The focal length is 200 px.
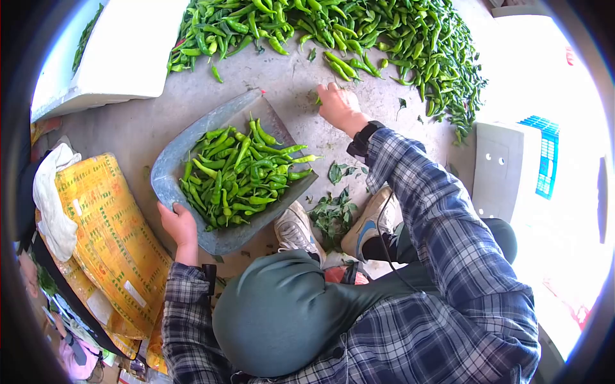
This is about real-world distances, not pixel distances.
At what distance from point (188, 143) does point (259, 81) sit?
0.731ft

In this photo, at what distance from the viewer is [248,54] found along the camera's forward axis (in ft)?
1.18

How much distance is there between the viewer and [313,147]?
482 mm

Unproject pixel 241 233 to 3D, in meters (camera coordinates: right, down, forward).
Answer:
(-0.170, 0.080, 0.453)

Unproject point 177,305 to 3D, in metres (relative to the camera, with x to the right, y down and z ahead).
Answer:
(-0.227, 0.179, 0.241)

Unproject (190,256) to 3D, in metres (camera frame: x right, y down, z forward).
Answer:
(-0.235, 0.109, 0.319)

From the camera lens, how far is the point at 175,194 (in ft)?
1.29

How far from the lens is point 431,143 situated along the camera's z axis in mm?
551

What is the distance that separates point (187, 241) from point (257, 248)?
0.827ft

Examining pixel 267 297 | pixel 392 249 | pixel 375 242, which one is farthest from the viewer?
pixel 375 242

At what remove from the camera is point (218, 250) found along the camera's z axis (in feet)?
1.38

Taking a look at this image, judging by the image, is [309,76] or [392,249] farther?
[392,249]

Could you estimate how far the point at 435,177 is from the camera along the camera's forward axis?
0.791 feet

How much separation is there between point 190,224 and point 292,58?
0.45 m

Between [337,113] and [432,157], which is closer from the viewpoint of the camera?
[337,113]

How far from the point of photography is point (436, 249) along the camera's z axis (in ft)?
0.67

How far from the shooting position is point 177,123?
15.30 inches

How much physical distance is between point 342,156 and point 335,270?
374mm

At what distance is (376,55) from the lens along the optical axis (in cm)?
41.5

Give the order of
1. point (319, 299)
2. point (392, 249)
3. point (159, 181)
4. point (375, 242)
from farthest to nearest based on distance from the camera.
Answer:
point (375, 242) → point (392, 249) → point (159, 181) → point (319, 299)

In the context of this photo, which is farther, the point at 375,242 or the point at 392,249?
the point at 375,242

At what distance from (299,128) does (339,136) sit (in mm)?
106

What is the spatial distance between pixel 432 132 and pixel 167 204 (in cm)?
77.6
